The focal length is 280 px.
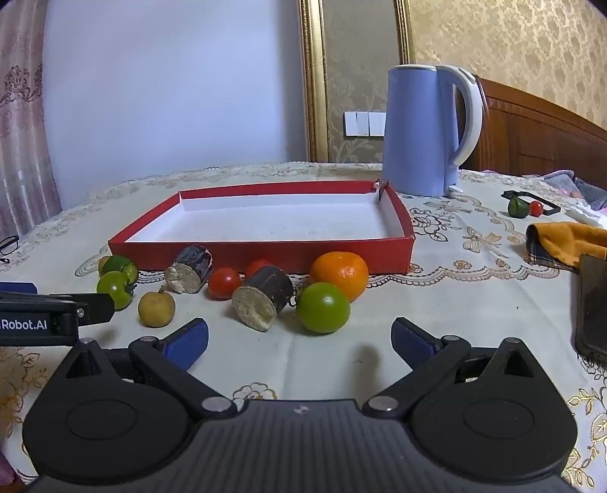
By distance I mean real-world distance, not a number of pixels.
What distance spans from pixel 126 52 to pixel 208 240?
1.104 m

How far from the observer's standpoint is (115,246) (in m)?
0.262

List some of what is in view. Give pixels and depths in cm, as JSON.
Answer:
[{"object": "red tray", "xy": [261, 253], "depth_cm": 24.0}]

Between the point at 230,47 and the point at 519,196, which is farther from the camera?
the point at 230,47

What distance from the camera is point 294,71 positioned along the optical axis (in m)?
0.897

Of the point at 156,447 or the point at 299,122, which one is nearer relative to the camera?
the point at 156,447

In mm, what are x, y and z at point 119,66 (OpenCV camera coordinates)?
(-745, -771, 797)

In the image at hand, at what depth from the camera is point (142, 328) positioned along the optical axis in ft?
0.628

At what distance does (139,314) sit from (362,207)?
0.307 meters

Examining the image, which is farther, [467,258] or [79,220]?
[79,220]

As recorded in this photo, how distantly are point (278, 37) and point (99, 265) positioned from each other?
39.68 inches

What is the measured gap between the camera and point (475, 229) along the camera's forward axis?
0.312 metres

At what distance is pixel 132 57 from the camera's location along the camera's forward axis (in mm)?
793

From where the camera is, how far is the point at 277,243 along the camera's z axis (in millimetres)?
233

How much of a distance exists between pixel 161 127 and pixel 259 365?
43.38 inches

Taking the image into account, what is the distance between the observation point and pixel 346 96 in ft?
2.853

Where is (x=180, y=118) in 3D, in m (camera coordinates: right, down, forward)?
(-0.466, -0.523, 0.941)

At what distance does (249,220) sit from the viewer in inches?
14.55
